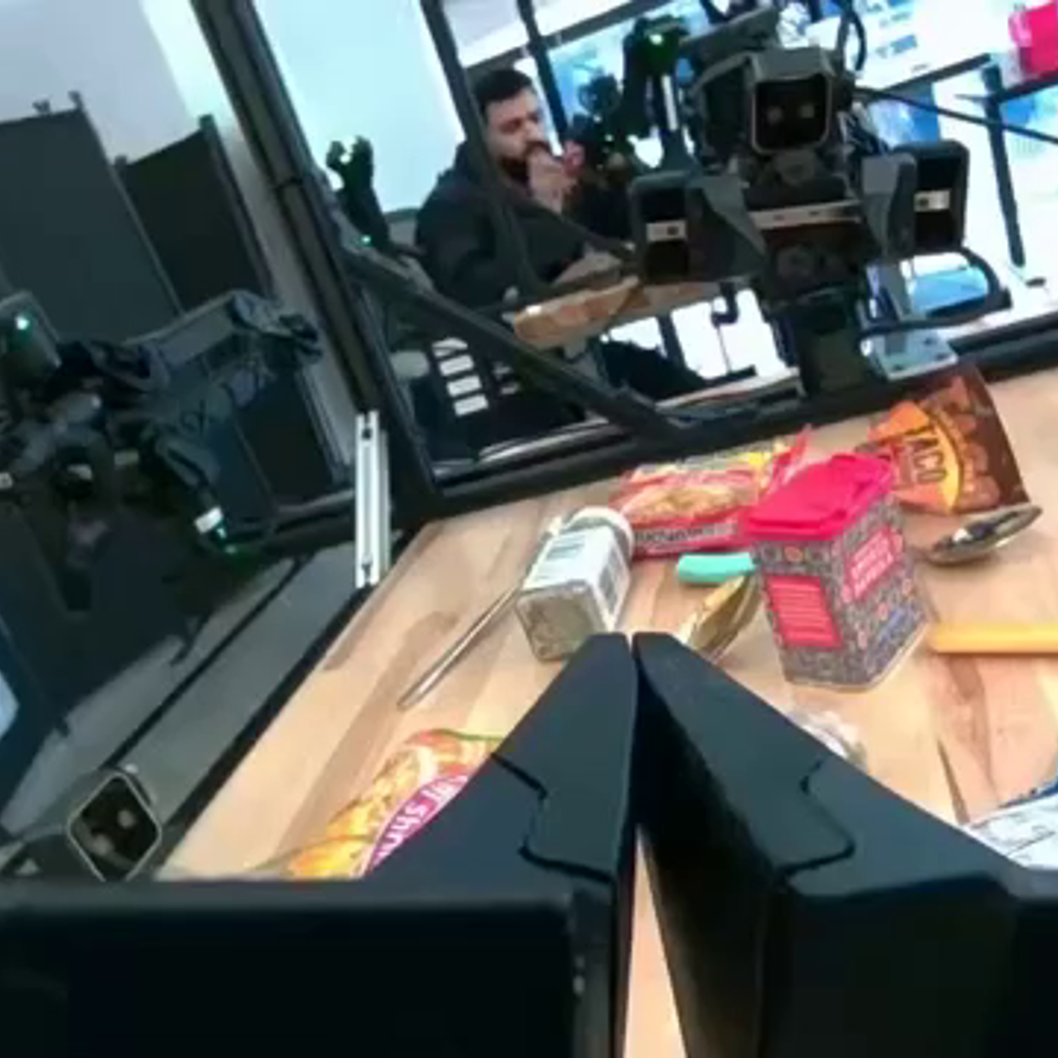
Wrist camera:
Prompt: In a list sorted by increasing x-coordinate, would an object exactly at the image centre come before or after the red-lidded shaker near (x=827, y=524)?
Response: before

Prompt: If I pad the canvas so the red-lidded shaker ends up centred, which side needs no padding, right or left?
Response: left

